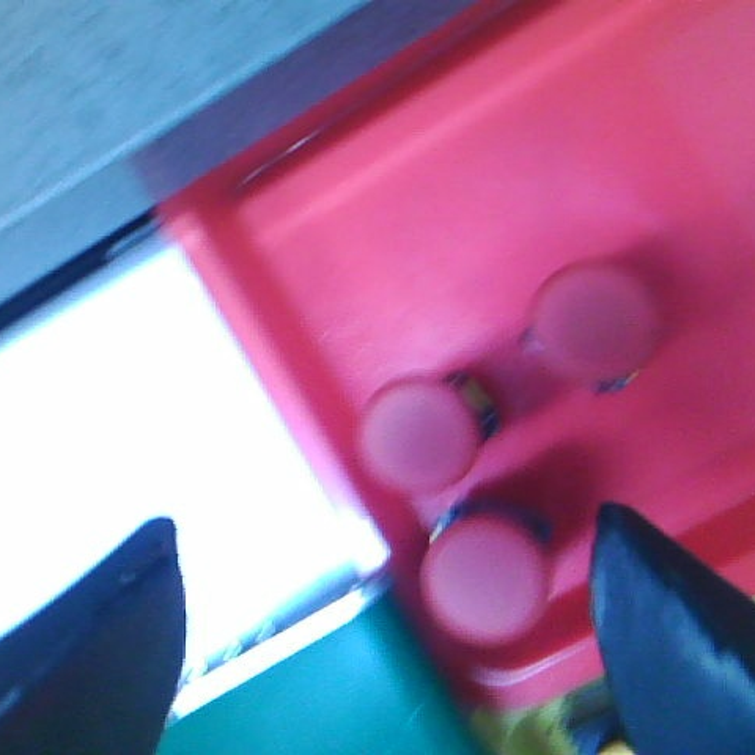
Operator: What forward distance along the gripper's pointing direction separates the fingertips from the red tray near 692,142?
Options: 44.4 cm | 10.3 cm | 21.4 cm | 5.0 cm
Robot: 21.4 cm
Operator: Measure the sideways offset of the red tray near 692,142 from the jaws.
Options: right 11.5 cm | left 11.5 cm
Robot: right 11.5 cm
